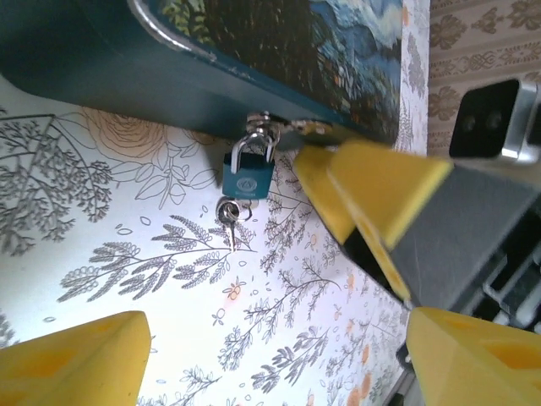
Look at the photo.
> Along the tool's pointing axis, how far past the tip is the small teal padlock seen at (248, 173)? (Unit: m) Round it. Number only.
0.08
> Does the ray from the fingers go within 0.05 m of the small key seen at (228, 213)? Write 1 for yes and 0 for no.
1
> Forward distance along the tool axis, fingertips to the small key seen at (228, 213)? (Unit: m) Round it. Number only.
0.09
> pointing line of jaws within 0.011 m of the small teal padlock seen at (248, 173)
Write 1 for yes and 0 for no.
0
